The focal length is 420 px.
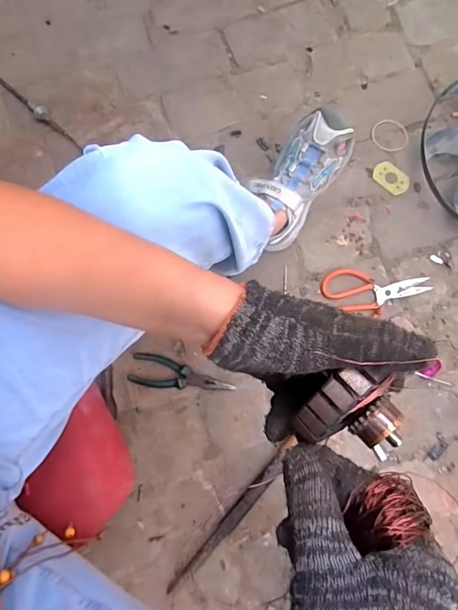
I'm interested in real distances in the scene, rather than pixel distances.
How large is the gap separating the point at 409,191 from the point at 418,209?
0.040 m

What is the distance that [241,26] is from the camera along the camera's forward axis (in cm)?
88.1

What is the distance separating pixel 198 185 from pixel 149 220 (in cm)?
5.9

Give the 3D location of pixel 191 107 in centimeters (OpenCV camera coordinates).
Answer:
(-7.6, -40.3, 85.5)

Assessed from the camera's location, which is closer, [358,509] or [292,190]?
[358,509]

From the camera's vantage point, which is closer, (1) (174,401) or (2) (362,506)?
(2) (362,506)

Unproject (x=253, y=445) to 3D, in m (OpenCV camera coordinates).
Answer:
(0.043, 0.245, 0.726)

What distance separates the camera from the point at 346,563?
0.197m

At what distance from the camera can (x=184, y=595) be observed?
2.257 ft

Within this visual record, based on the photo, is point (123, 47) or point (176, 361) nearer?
point (176, 361)

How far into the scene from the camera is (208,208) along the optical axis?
35.3 centimetres

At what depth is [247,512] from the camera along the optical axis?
0.718m

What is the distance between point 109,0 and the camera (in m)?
0.899

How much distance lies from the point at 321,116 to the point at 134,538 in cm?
74.5

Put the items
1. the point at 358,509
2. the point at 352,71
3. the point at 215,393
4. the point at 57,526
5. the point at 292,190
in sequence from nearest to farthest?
the point at 358,509 < the point at 57,526 < the point at 292,190 < the point at 215,393 < the point at 352,71

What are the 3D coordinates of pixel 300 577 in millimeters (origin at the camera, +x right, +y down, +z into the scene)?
(34, 130, 199)

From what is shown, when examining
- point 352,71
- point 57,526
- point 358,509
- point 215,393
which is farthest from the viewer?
point 352,71

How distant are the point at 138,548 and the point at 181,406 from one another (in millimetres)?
239

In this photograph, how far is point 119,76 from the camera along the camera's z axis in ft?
2.836

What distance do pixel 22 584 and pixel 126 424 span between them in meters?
0.354

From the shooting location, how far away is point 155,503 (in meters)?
0.710

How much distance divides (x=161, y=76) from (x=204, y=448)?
74.1 cm

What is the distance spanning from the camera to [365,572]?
195 millimetres
